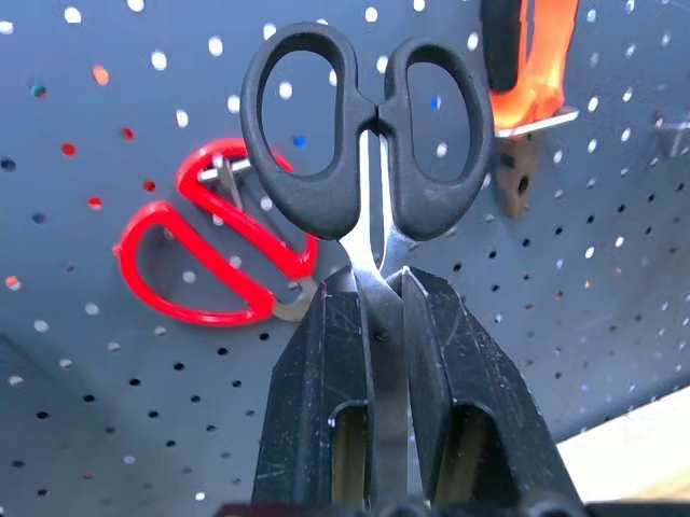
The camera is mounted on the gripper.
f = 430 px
I want to know how far the metal hook at <221, 164> is from point <124, 251>. Give it in inches. Tell me briefly. Answer: Roughly 2.4 inches in a straight line.
What's the z-distance of the metal hook at <221, 164> from the camera? Give it in inches. Answer in a sentence. Answer: That's 7.6 inches.
How far does point <90, 419> sit from point <33, 28>? Give it in inches. Answer in a sentence. Answer: They're about 7.6 inches apart.
Range to point <90, 419>? Give it in inches. Answer in a sentence. Answer: It's 9.2 inches away.
What depth would a depth sensor at the camera report for point <410, 199>? Give it in inches. Answer in a sentence. Answer: Its depth is about 3.8 inches.
